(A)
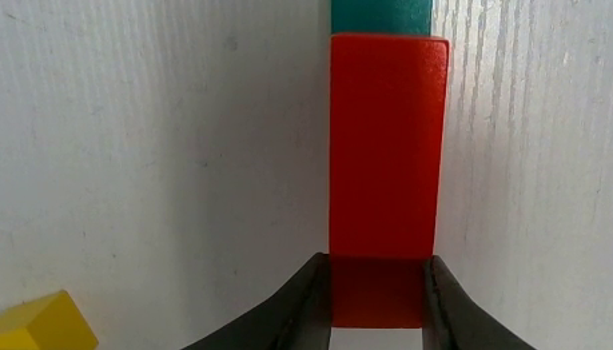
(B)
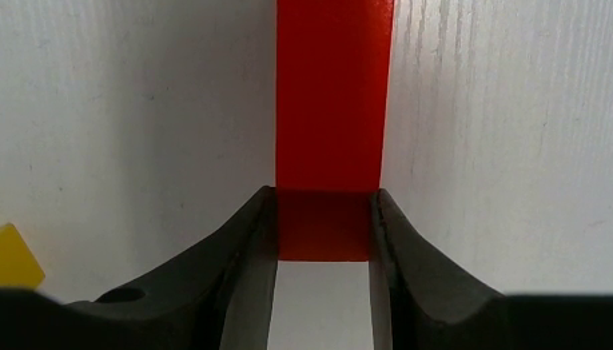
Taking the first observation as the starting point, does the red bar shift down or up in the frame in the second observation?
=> up
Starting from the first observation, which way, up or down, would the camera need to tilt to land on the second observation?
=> down
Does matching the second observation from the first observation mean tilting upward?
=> no
